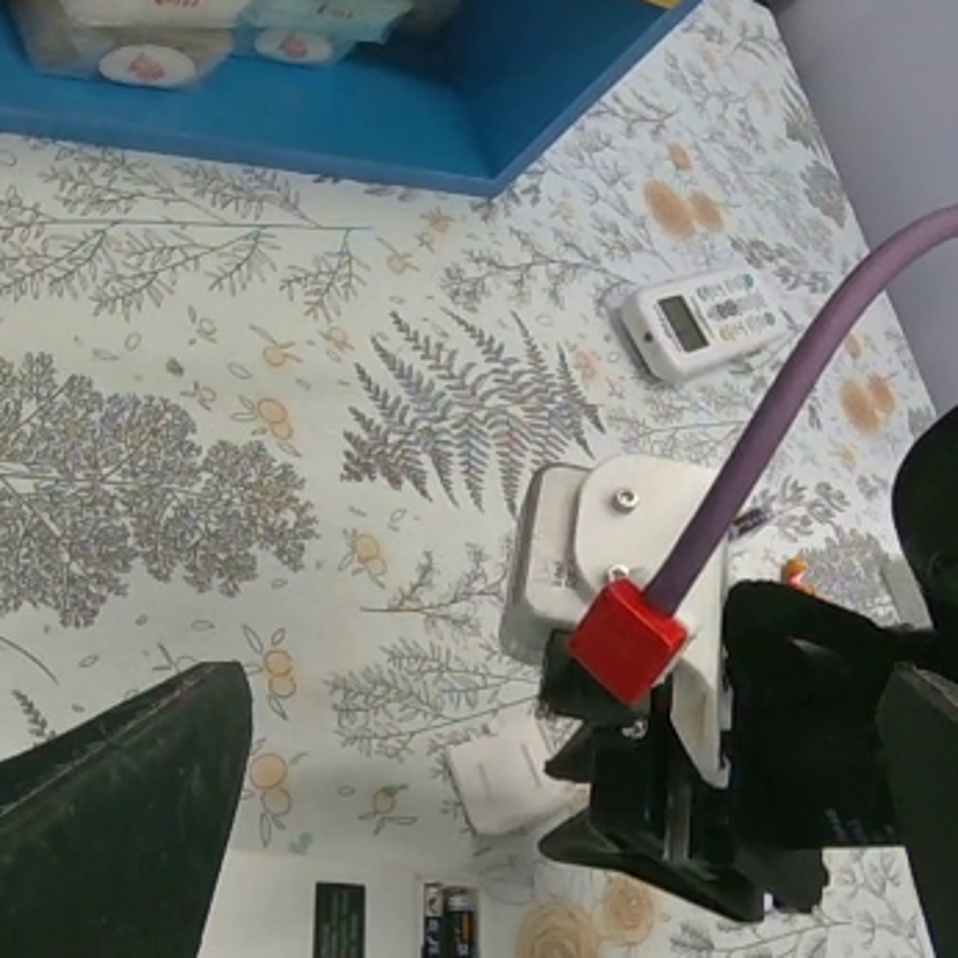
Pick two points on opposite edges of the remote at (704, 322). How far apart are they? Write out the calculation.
True span ≈ 4.9 cm
Opposite edges: (686, 281), (723, 365)
Span in the image = sqrt((723 - 686)^2 + (365 - 281)^2) = 92 px
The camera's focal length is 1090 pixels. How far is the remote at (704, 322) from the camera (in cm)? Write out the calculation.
Distance = focal length * true span / span in the image = 1090 * 4.9 / 92 = 58.1 cm
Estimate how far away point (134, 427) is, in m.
0.354
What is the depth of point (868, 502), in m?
0.667
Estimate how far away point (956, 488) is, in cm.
21.1
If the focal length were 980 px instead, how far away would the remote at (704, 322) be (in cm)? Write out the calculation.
Distance = focal length * true span / span in the image = 980 * 4.9 / 92 = 52.2 cm
